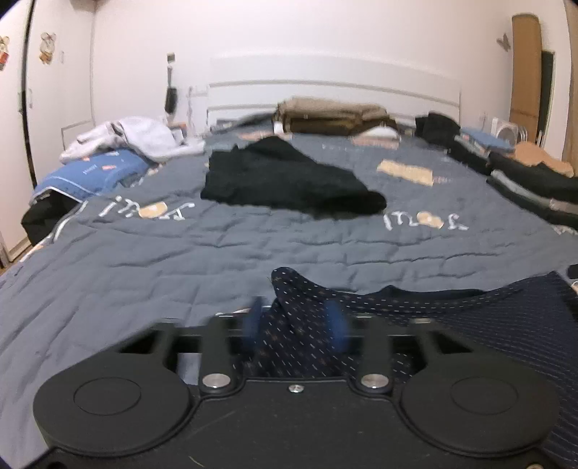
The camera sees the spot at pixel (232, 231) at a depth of 420 mm.
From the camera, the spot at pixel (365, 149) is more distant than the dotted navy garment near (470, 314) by 830 mm.
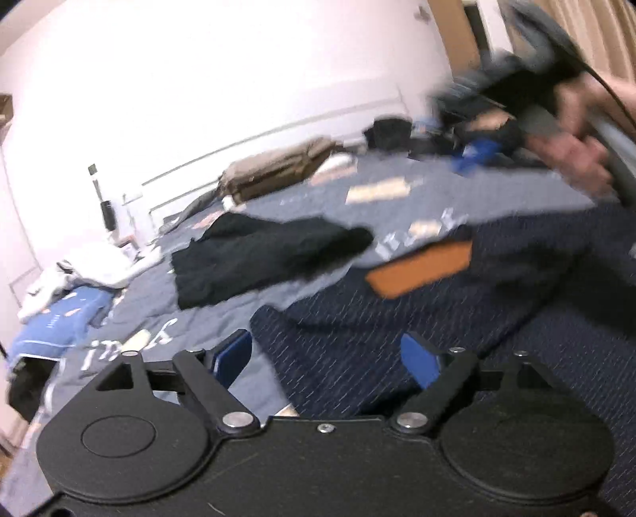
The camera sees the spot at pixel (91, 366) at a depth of 372 mm.
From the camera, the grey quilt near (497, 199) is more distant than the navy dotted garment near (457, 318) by 303 mm.
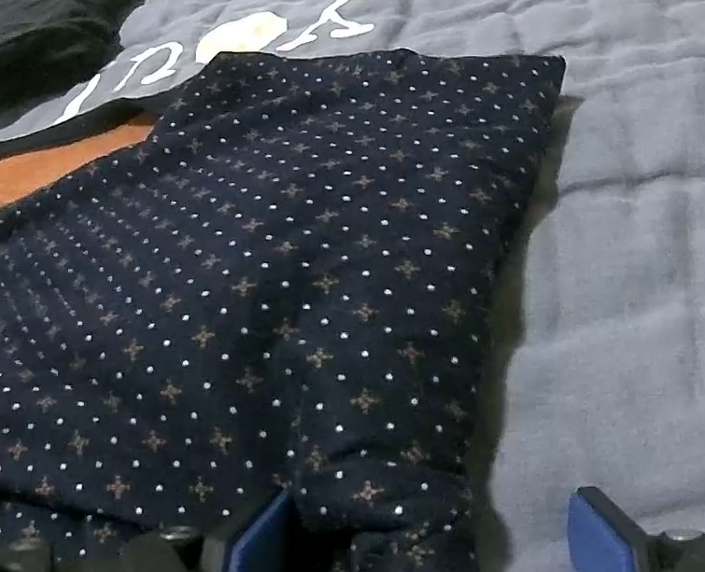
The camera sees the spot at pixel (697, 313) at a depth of 162 mm.
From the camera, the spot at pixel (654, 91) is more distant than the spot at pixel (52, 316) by 42 mm.
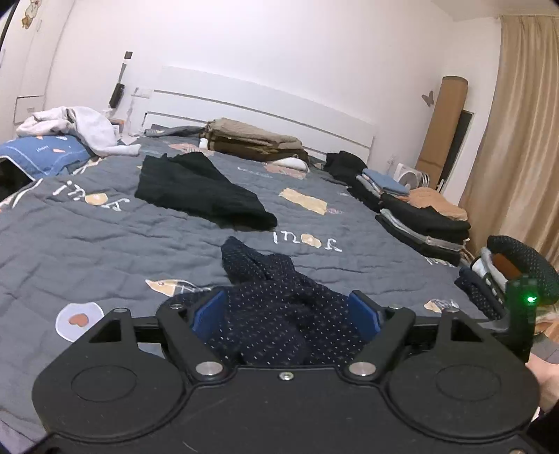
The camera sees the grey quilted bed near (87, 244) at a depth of 345 mm.
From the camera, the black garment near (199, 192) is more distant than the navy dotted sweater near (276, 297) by 236 mm.
